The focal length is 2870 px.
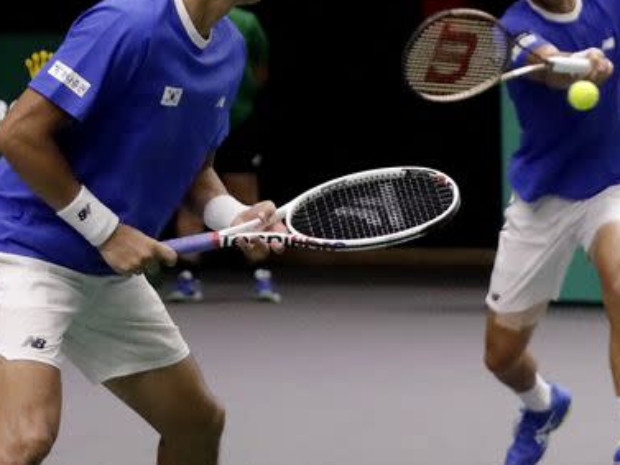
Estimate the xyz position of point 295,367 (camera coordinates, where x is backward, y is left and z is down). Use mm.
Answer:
(-13342, 69, 627)

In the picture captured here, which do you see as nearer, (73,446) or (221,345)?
(73,446)

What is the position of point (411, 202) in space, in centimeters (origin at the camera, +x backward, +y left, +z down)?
(-724, -26, -7)

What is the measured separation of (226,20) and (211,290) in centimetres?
1073

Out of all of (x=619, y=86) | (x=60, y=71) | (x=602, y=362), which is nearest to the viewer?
(x=60, y=71)

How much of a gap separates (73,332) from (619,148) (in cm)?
351

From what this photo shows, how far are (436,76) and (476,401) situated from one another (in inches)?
89.4

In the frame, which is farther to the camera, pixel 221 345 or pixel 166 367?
pixel 221 345

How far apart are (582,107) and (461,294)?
7.39m

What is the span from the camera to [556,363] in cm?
1326

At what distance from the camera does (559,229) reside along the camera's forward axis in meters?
9.87

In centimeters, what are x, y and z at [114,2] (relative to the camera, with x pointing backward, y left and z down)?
(-666, 45, -53)

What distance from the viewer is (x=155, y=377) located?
685cm

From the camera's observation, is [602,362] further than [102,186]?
Yes

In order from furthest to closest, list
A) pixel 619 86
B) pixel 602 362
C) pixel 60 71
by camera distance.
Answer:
pixel 602 362 → pixel 619 86 → pixel 60 71

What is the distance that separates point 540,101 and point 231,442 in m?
1.94

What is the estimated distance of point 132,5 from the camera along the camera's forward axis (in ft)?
21.7

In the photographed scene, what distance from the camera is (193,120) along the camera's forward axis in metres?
6.72

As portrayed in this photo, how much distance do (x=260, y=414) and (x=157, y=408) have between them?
480cm

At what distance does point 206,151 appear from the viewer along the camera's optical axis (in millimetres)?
6913

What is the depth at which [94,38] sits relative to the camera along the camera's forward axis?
650cm

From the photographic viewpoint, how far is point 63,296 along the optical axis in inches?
263

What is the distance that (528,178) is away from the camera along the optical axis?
993cm
